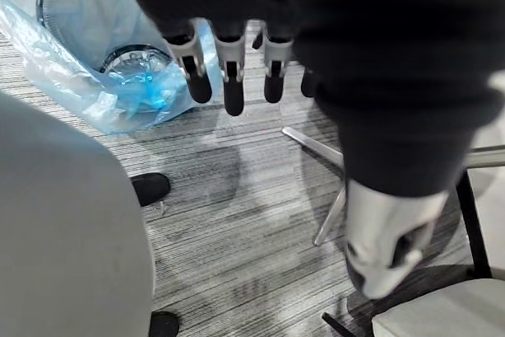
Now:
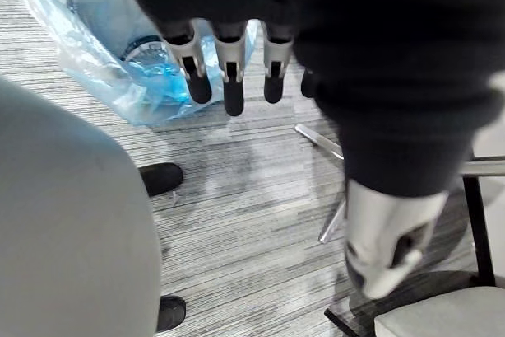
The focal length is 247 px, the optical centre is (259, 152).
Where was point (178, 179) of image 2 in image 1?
[165, 188]
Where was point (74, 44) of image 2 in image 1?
[41, 54]
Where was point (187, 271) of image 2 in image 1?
[178, 283]
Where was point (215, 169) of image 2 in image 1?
[203, 176]
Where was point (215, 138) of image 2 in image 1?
[201, 144]
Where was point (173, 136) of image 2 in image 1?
[158, 145]
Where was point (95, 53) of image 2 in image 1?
[64, 63]
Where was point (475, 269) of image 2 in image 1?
[471, 262]
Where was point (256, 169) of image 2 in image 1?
[245, 174]
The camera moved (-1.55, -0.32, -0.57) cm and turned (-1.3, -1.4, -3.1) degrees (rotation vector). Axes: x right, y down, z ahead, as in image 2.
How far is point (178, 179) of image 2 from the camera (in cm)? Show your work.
Same point in image 1: (165, 188)
Lens distortion: small
With the camera's turn undone = (165, 188) rotated by (1.3, 1.4, 3.1) degrees = (170, 177)
Shift in x = 170 - 178 = -8 px, too small to triangulate
Depth: about 55.1 cm
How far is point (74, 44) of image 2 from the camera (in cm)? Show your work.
Same point in image 1: (41, 54)
Lens distortion: small
With the camera's turn undone = (41, 54) rotated by (1.3, 1.4, 3.1) degrees = (55, 38)
Shift in x = 55 - 74 = -19 px
Pixels from centre = 55 - 259 = -204 px
Depth = (focal length * move right - pixels from centre * move ahead) / shift = (247 * (-1.55) - (-204) * (-0.57)) / (-19) = (-382.85 - 116.28) / (-19) = -499.13 / (-19) = 26.3 cm
